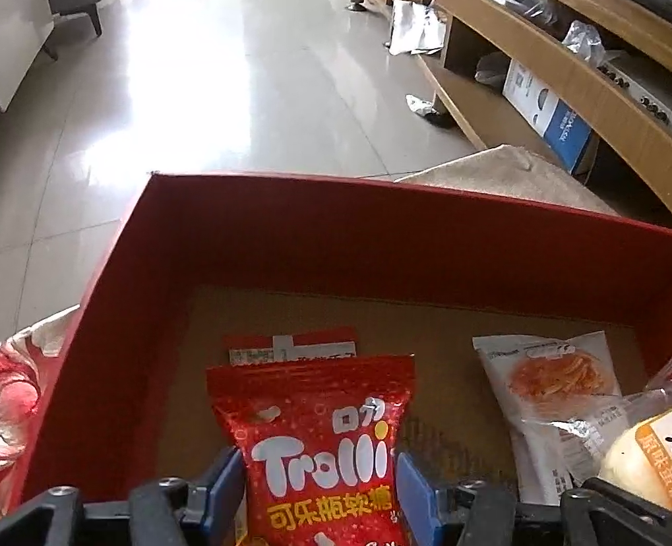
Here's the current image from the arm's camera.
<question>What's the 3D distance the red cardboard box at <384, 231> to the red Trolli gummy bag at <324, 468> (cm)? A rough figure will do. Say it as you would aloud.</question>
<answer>twelve centimetres</answer>
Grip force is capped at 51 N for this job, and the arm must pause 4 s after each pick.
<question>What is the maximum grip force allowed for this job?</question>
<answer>51 N</answer>
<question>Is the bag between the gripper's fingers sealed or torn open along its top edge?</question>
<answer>The bag's top edge looks sealed.</answer>
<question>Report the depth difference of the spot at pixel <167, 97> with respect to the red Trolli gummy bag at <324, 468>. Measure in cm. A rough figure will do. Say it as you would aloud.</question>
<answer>eighty-six centimetres</answer>
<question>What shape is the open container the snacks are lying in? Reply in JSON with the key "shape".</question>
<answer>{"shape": "rectangular"}</answer>
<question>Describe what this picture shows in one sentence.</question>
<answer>A gripper reaches toward a red Trolli packet in a red-sided box with other packaged food, with a shiny tiled floor and wooden shelves behind.</answer>
